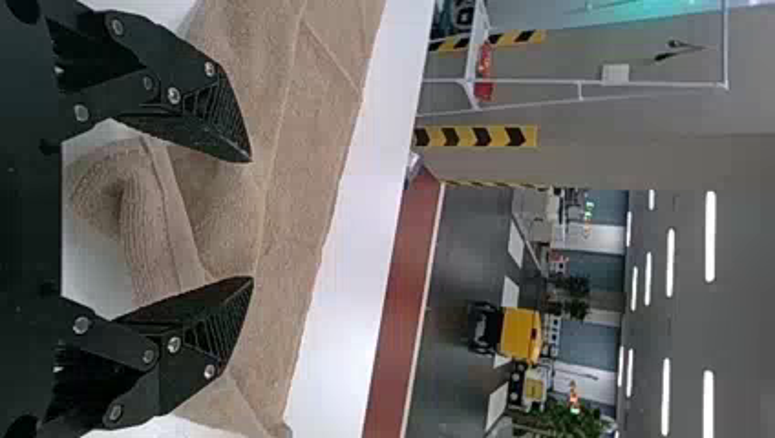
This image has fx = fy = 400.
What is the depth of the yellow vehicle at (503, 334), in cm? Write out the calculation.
True span: about 53.1 cm
Edge pixels: (501, 354), (508, 307)
Apparent span = sqrt((508 - 501)^2 + (354 - 307)^2) = 48 px
Depth = focal length * true span / apparent span = 400 * 53.1 / 48 = 442.5 cm
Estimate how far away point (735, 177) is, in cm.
217.0
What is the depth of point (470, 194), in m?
4.197
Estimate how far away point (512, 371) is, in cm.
804.0
